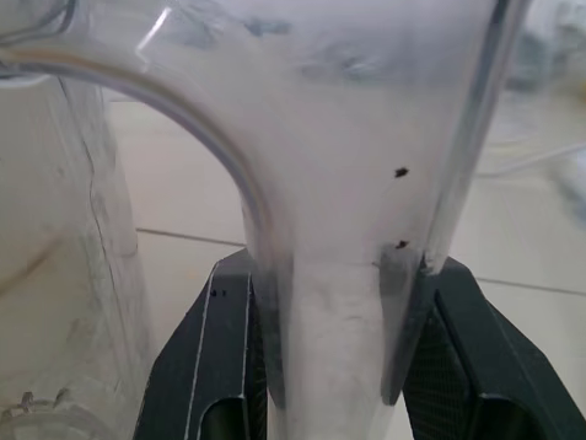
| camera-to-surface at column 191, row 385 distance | 5.9 centimeters |
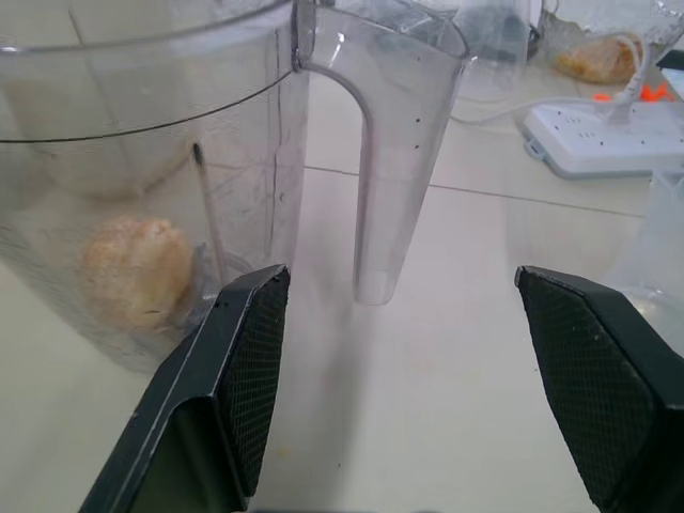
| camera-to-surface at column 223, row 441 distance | 6.0 centimeters |
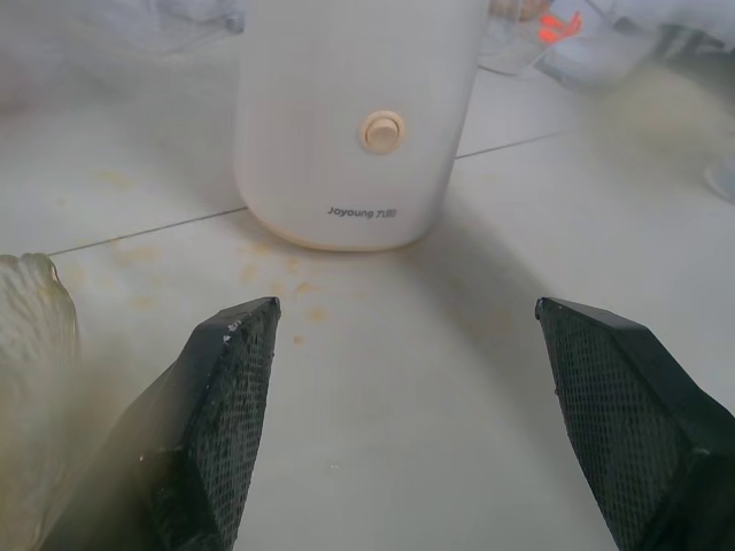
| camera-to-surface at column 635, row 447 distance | 6.7 centimeters |
